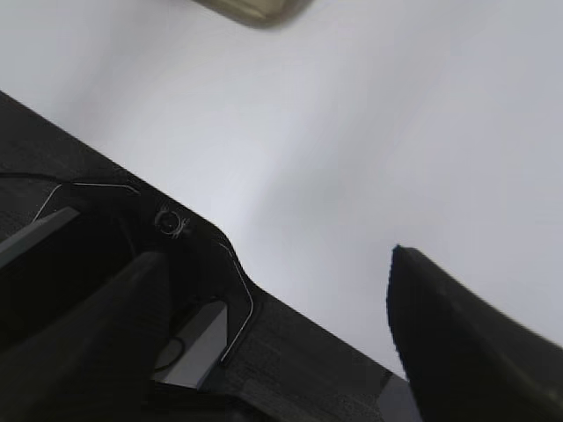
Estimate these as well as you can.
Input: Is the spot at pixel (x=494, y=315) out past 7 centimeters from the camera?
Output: Yes
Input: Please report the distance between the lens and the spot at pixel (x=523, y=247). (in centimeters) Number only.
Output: 35
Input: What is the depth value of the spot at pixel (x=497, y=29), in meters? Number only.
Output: 0.35
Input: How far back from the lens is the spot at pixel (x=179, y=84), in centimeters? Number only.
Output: 36
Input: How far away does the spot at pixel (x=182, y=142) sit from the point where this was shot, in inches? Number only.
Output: 14
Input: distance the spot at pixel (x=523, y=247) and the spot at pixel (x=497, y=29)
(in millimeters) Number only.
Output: 176
